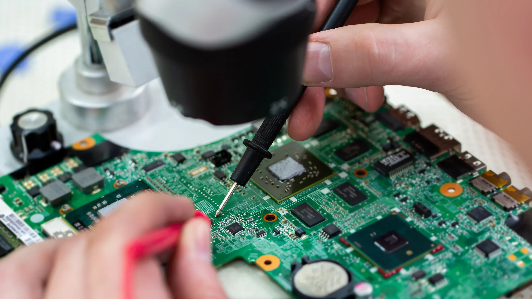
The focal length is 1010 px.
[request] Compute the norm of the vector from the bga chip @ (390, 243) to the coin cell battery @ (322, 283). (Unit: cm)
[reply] 3.4 cm.
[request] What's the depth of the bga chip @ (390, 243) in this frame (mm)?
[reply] 361 mm.
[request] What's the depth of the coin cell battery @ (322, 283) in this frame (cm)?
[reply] 34.3 cm.
